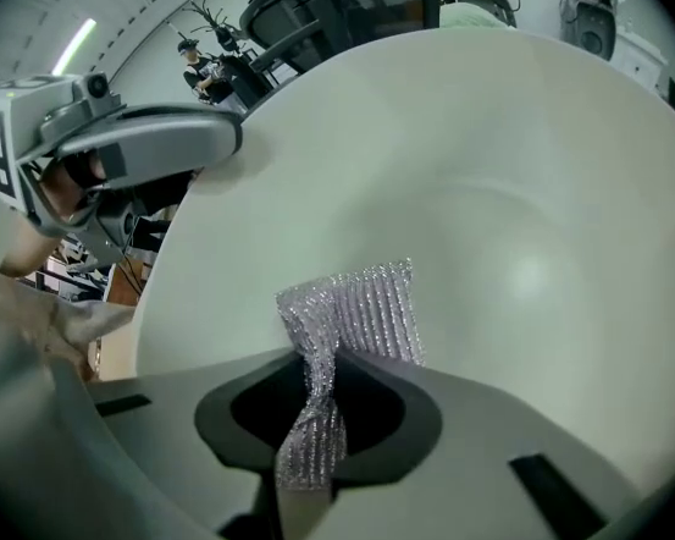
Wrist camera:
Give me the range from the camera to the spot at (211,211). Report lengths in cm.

9.4 cm.

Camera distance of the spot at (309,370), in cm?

9.9 cm.

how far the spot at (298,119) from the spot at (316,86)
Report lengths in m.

0.026 m.

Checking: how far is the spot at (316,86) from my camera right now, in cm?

8.3 cm.

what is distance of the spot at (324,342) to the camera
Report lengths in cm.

10.4 cm.

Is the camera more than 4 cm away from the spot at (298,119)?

Yes.

